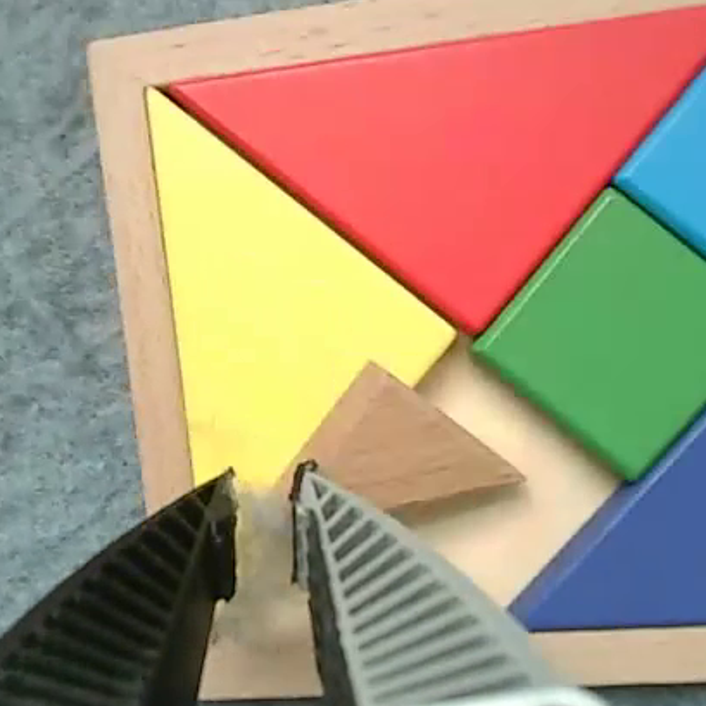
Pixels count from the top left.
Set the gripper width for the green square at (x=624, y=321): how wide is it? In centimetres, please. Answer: about 3.5 centimetres
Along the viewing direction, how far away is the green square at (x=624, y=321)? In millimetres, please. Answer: about 127 millimetres
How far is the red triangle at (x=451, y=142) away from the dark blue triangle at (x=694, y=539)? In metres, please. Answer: about 0.077 metres
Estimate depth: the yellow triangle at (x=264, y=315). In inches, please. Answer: about 5.4 inches
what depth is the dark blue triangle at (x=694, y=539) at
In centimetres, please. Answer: about 12.9 centimetres
